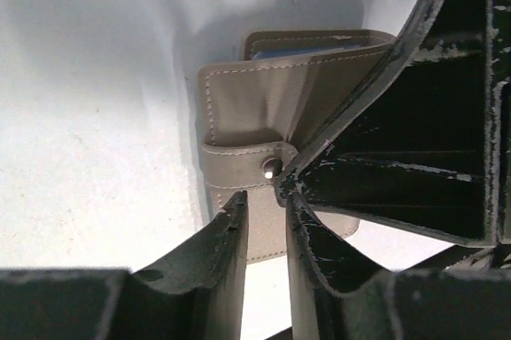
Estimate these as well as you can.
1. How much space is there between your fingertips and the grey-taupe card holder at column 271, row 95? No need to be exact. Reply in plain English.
Looks like 4 cm.
